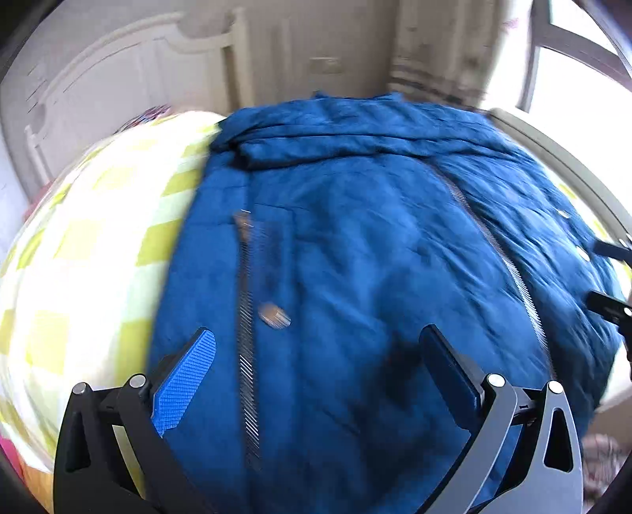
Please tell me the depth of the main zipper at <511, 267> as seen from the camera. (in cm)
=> 14.4 centimetres
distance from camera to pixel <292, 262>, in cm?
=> 15.1 centimetres
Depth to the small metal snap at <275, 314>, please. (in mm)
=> 130 millimetres
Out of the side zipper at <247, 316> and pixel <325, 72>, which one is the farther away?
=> Pixel <325, 72>
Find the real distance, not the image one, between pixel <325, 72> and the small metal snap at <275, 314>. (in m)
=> 1.210 metres
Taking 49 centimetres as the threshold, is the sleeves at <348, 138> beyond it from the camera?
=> No
